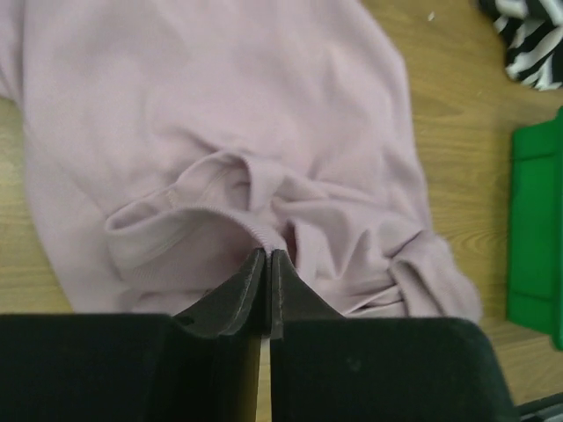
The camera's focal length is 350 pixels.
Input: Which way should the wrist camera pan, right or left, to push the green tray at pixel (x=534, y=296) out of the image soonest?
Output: left
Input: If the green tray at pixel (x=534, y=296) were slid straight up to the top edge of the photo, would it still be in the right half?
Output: yes
